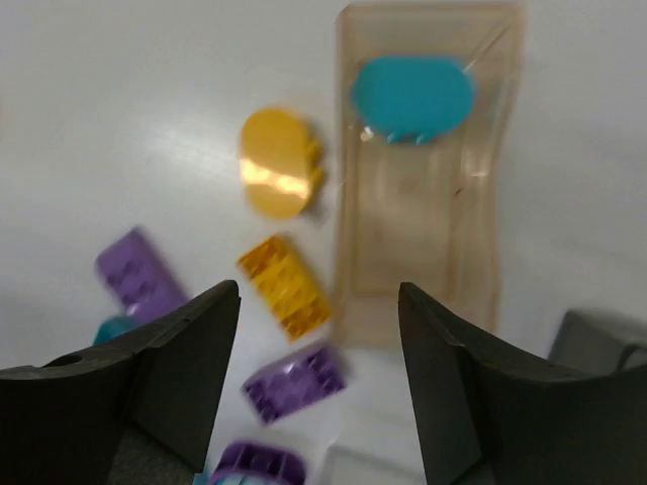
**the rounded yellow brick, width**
Around 4.8cm

